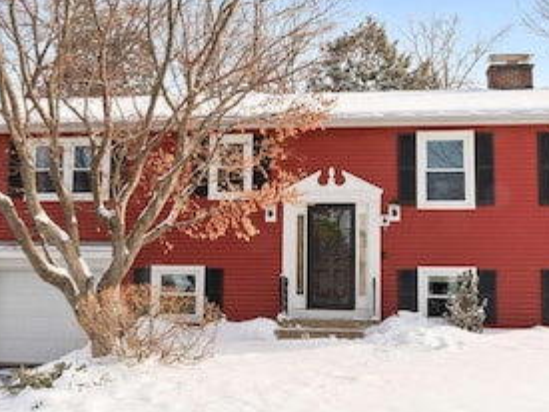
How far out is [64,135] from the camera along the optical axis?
12.2 metres

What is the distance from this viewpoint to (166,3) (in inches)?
371

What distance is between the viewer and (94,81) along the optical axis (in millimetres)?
9375

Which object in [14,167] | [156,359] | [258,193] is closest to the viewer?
[156,359]

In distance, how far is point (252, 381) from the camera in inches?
273

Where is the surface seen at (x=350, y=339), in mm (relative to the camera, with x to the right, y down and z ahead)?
(1295, 2262, 10256)

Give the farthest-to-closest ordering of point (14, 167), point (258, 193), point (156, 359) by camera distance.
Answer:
point (14, 167) → point (258, 193) → point (156, 359)

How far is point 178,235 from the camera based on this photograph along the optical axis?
1199 centimetres

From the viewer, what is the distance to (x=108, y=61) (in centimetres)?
1023

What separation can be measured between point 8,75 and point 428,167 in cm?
736

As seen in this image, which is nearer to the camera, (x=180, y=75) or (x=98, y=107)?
(x=180, y=75)

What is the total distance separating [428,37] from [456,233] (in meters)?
16.2

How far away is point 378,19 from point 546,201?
615 inches

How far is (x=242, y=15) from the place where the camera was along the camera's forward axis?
975 cm

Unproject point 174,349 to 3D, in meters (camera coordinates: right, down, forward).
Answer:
(-1.37, 1.97, 8.37)

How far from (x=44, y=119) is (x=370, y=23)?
1749 cm

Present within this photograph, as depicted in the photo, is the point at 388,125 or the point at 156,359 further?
the point at 388,125

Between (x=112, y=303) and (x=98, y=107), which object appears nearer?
(x=112, y=303)

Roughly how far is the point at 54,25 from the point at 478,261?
8.09 m

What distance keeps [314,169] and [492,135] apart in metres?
3.37

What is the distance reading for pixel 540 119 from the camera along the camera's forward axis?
11.1 meters

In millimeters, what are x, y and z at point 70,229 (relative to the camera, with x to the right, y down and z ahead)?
(-2979, 345, 9006)

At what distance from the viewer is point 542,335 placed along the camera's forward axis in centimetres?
976
